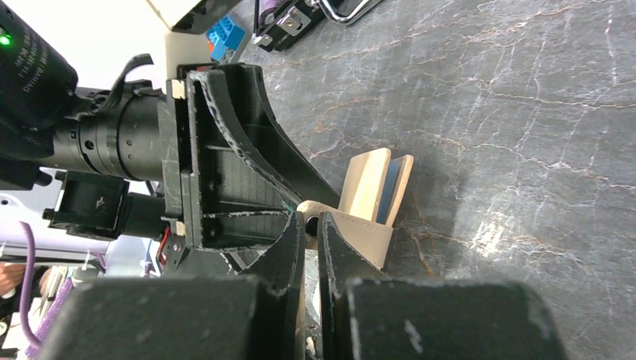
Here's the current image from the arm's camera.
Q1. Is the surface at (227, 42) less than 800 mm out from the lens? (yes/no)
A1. Yes.

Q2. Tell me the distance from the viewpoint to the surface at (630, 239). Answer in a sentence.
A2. The surface at (630, 239) sits about 132 mm away.

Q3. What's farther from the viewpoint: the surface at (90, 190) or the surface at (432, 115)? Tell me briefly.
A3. The surface at (90, 190).

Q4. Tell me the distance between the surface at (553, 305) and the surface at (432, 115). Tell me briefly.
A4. About 125 mm apart.

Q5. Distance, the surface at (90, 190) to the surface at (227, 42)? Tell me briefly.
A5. 263 mm

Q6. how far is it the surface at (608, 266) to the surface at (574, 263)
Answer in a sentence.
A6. I'd say 11 mm.

